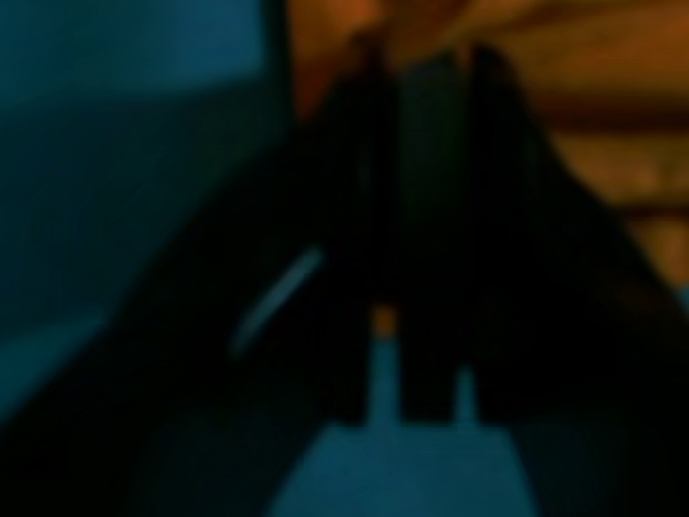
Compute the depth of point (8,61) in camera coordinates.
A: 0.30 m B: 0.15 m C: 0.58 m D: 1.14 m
B: 0.15 m
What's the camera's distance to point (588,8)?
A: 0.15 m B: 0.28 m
A: 0.15 m
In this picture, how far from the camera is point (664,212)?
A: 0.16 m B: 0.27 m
A: 0.16 m
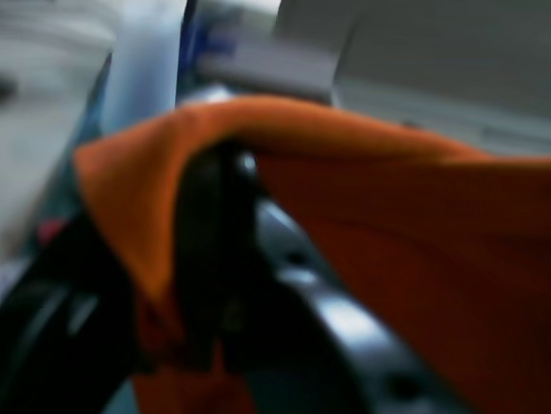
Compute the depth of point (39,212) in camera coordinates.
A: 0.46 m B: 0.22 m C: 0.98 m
A: 0.46 m
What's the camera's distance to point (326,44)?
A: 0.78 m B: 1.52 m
A: 0.78 m
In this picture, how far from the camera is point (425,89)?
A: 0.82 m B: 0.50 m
A: 0.82 m
